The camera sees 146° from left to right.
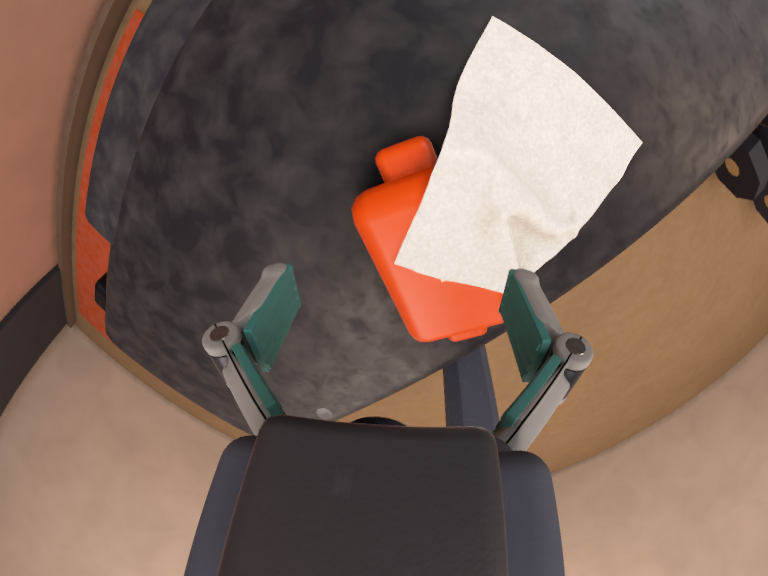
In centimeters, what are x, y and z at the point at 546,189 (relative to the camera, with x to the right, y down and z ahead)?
(16.2, -9.8, 26.0)

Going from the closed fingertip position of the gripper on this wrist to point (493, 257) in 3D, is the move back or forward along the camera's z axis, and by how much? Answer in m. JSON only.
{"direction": "forward", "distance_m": 0.124}

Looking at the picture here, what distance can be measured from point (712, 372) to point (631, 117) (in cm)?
257.4

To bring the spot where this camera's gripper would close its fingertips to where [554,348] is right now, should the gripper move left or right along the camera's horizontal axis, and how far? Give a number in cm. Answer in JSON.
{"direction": "right", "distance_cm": 5.0}

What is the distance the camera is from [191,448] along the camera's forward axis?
1.706 meters

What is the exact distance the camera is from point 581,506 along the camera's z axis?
1.674 metres

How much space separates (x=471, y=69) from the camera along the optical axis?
20.1cm

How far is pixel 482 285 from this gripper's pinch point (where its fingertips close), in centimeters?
16.8

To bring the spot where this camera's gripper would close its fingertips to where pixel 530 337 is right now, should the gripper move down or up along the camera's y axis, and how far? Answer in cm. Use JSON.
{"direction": "down", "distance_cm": 1.9}

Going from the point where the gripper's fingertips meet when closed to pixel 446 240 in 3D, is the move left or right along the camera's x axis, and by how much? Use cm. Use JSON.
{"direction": "right", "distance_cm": 4.7}

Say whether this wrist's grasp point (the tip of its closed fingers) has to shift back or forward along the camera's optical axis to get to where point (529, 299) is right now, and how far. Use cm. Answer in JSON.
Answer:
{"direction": "back", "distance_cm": 2.9}

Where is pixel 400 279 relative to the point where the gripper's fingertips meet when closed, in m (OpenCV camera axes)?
(0.009, -0.007, 0.148)

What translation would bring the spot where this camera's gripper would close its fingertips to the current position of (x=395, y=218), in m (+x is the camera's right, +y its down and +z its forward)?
(0.003, -0.057, 0.111)

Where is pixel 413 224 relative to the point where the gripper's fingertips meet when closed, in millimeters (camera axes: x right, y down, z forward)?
(18, -52, 112)

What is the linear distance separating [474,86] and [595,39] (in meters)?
0.139

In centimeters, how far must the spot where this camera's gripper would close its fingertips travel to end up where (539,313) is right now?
6.2

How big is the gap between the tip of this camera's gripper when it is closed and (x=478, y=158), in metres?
0.138

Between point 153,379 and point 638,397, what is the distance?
3.252 m

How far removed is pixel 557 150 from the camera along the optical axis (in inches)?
9.24

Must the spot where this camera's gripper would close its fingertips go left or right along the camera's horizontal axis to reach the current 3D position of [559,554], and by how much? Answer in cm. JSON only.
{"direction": "right", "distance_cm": 2.4}
